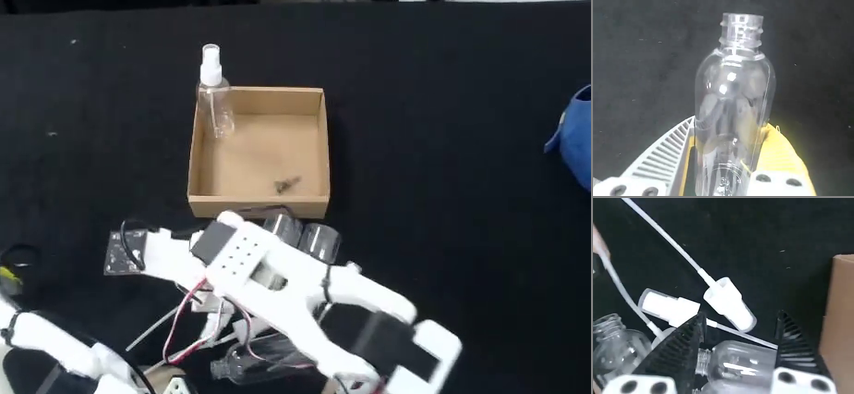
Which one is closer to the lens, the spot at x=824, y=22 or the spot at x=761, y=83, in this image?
the spot at x=761, y=83
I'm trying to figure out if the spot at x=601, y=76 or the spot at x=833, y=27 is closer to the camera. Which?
the spot at x=833, y=27
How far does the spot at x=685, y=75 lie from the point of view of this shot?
approx. 7.2 inches
